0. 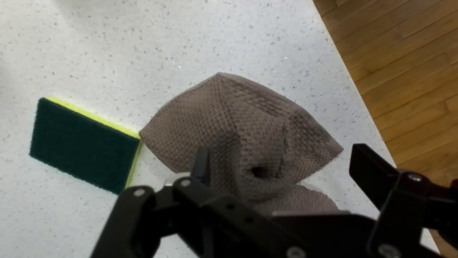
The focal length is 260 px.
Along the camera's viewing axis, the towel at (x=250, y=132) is 217mm out.
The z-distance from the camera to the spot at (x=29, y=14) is 259mm.
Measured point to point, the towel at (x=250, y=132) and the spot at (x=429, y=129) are 1214mm apart.
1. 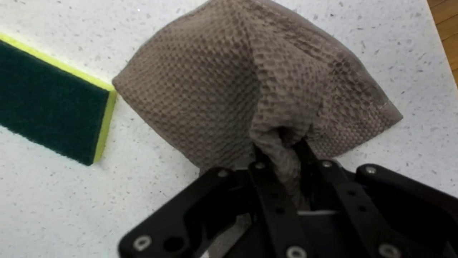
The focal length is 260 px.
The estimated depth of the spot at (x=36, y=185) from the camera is 259mm.
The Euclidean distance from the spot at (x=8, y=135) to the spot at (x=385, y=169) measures 302mm.
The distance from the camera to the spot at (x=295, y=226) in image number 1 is 79mm.
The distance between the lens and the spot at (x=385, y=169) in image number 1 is 116mm.
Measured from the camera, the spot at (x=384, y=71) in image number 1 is 166mm away.
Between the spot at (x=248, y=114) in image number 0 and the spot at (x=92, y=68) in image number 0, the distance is 169mm.
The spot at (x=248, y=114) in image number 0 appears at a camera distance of 223mm.
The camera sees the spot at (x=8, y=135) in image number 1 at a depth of 242mm.
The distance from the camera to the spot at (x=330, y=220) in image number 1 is 90mm.
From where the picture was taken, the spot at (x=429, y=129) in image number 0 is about 1107mm away.
